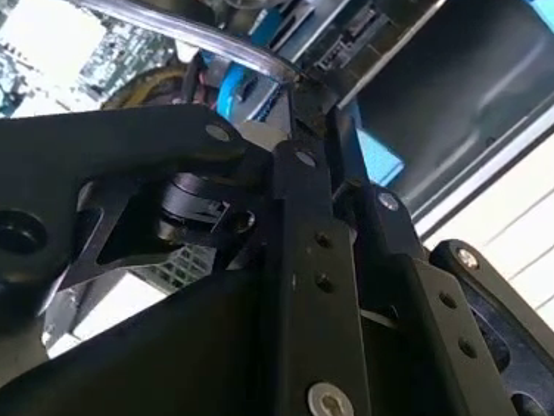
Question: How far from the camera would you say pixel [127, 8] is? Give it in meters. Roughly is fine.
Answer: 0.14

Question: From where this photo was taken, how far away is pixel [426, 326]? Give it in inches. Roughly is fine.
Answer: 3

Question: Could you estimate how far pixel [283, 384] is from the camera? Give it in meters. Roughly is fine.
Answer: 0.07

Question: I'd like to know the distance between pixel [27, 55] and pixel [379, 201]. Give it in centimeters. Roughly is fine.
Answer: 27

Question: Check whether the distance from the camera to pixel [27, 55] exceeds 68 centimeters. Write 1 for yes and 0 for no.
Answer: 0

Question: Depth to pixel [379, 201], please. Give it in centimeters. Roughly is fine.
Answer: 12

